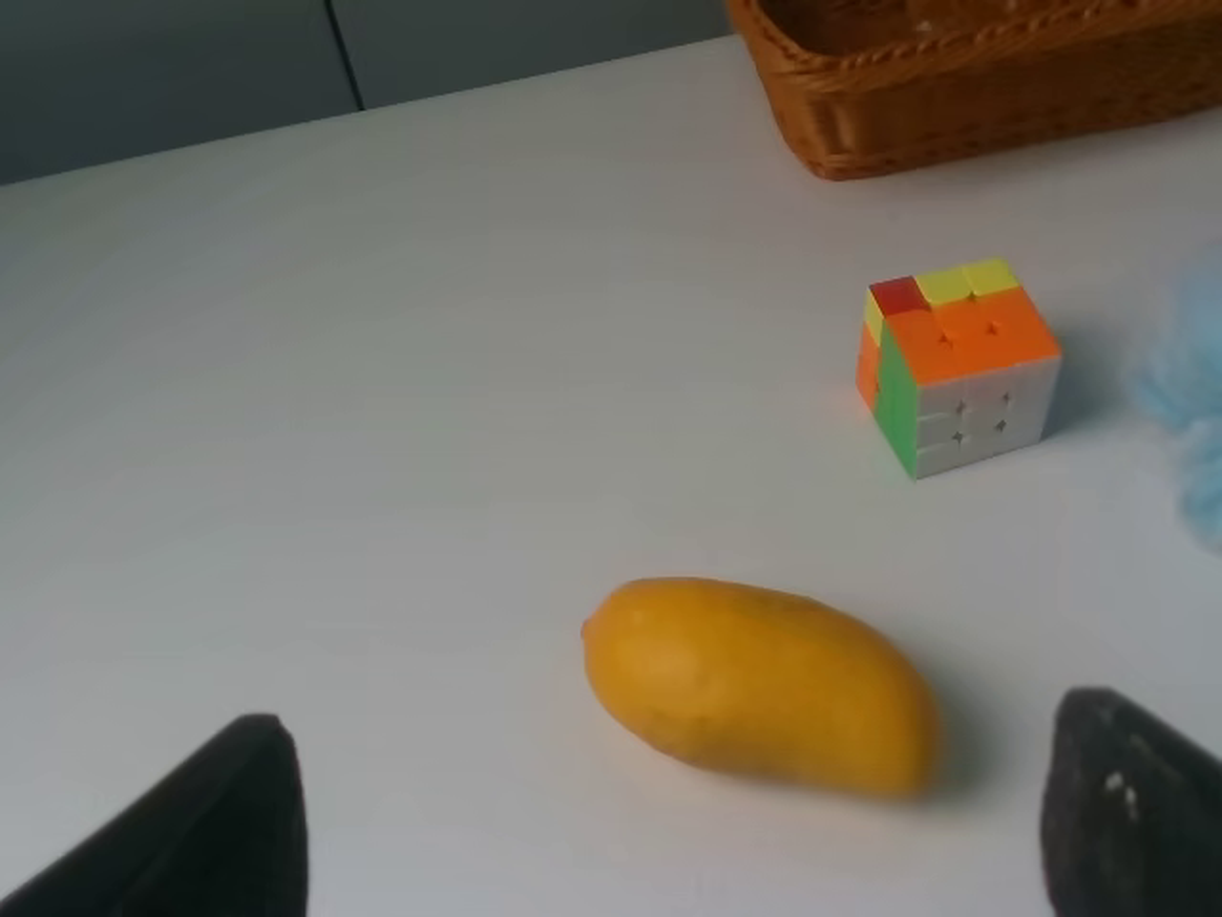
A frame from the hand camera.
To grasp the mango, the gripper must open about 0.060 meters.
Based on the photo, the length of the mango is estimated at 0.116 meters.
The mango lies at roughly 0.365 meters from the camera.
